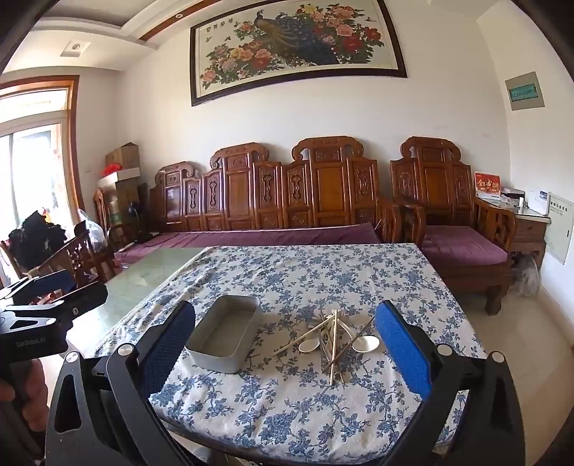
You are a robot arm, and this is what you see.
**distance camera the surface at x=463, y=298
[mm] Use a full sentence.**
The depth of the surface at x=463, y=298 is 865 millimetres.

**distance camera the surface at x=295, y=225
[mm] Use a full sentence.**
The depth of the surface at x=295, y=225 is 1613 millimetres.

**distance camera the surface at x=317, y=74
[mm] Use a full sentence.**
The depth of the surface at x=317, y=74 is 1295 millimetres.

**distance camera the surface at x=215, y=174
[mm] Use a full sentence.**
The depth of the surface at x=215, y=174 is 1728 millimetres.

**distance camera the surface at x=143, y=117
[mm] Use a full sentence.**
The depth of the surface at x=143, y=117 is 1732 millimetres.

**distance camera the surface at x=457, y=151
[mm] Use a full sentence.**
The depth of the surface at x=457, y=151 is 1185 millimetres.

